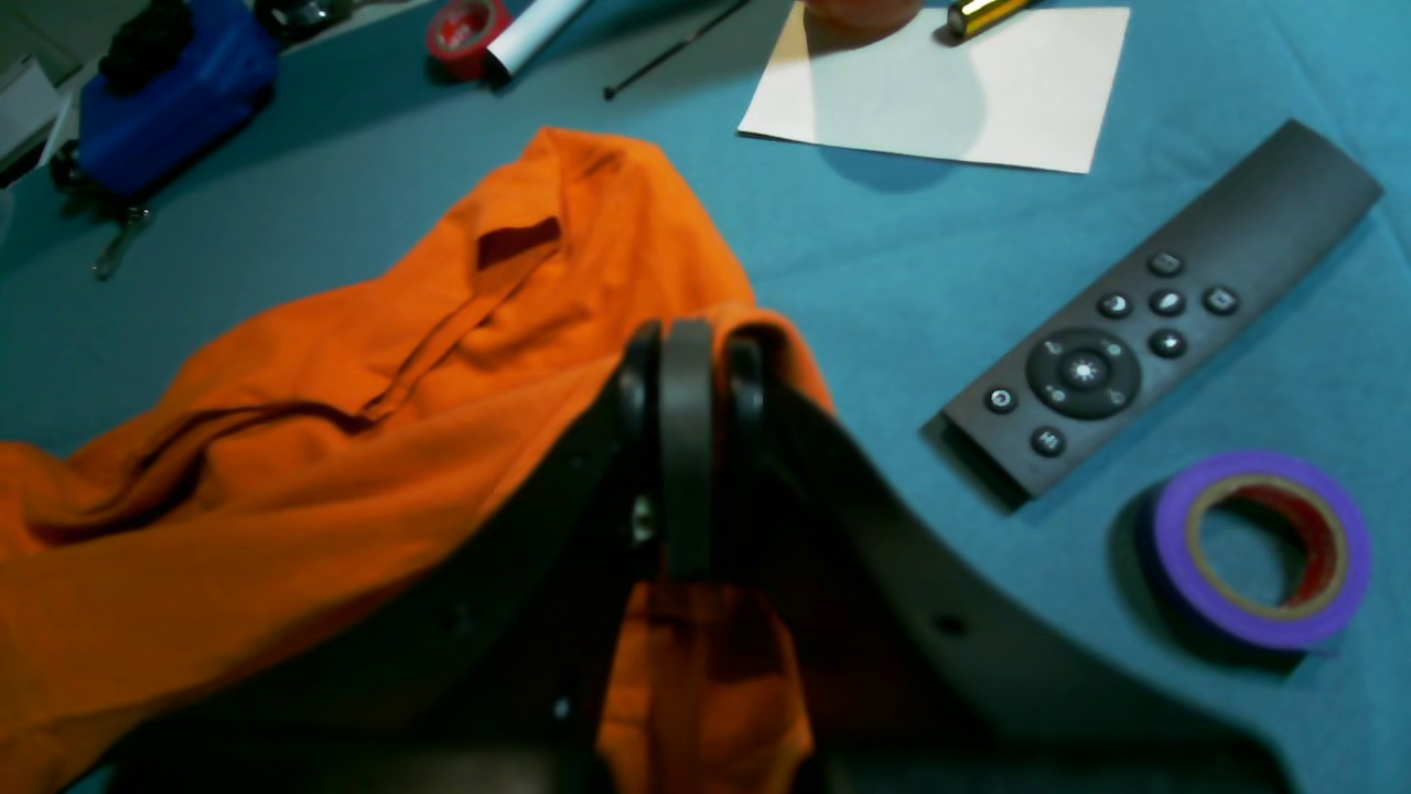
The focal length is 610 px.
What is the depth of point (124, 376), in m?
0.312
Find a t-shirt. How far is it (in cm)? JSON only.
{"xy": [332, 419], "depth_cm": 25.0}
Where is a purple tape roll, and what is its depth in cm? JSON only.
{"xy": [1262, 546], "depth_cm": 16.9}
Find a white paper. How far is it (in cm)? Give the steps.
Pixel: (947, 87)
Endpoints: (770, 56), (1110, 91)
Apparent span = sqrt((1110 - 770)**2 + (91 - 56)**2) = 342 px
Actual span ~ 13.9 cm
Depth = focal length * actual span / apparent span = 610 * 13.9 / 342 = 24.8 cm
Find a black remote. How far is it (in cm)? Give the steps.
Pixel: (1158, 320)
Endpoints: (986, 455), (1350, 158)
Apparent span = sqrt((1350 - 986)**2 + (455 - 158)**2) = 470 px
Actual span ~ 15.2 cm
Depth = focal length * actual span / apparent span = 610 * 15.2 / 470 = 19.7 cm
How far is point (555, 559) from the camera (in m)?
0.065
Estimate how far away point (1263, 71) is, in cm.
21.7
